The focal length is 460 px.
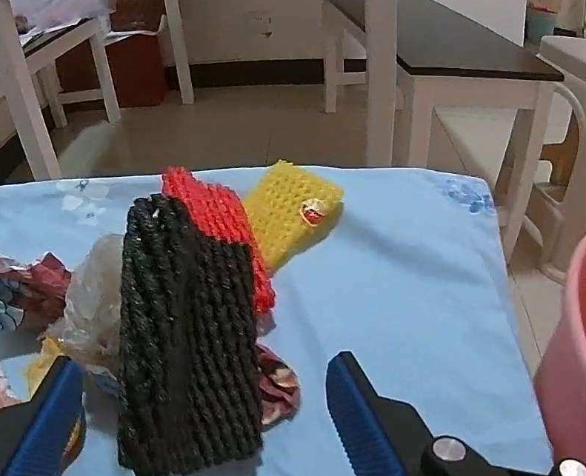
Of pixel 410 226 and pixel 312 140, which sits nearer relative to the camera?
pixel 410 226

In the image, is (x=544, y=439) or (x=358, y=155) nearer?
(x=544, y=439)

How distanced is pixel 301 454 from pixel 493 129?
5.214 ft

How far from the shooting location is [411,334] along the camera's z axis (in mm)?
239

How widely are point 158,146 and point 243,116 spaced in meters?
0.34

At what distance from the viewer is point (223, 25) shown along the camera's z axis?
1.71 metres

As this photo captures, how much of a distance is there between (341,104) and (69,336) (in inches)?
63.36

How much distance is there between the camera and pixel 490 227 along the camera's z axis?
1.019 feet

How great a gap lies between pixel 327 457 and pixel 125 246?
127mm

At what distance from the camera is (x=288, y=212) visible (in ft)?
0.98

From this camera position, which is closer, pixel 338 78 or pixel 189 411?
pixel 189 411

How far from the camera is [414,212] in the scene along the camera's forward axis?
0.31m

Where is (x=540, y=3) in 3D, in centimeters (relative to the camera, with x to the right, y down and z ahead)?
(179.0, -158.1, 251.5)

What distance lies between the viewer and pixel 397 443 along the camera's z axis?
0.284 feet

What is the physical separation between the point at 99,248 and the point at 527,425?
0.21 meters

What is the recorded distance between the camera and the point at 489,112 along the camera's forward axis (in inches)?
63.89

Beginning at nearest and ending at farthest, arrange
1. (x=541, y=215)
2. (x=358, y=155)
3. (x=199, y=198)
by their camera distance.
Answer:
(x=199, y=198) → (x=541, y=215) → (x=358, y=155)

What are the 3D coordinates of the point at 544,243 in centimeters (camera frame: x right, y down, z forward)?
(58.8, 1.1, 94.1)

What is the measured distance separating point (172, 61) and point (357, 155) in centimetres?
88.9

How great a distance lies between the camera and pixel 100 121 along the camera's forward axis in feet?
5.48

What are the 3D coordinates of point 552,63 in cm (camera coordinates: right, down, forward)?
(58.2, -37.1, 82.7)

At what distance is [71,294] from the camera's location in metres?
0.18

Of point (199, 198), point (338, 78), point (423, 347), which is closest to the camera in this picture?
point (423, 347)
